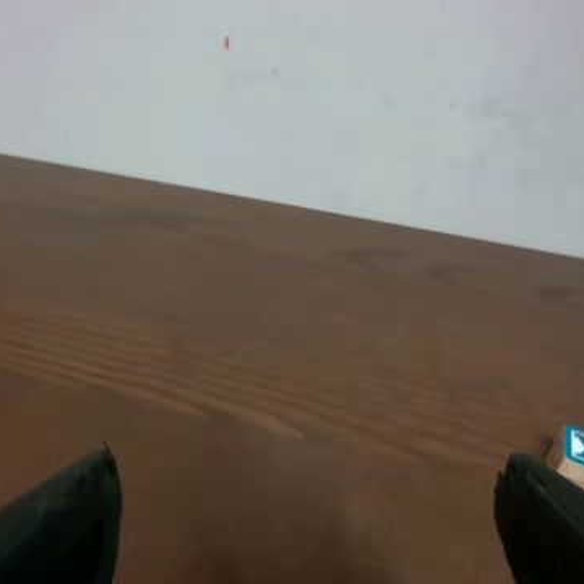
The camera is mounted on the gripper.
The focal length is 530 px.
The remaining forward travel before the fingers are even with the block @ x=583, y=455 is 154 mm.
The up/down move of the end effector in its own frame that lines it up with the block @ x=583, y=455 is 139 mm down.
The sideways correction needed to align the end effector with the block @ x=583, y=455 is 153 mm right.
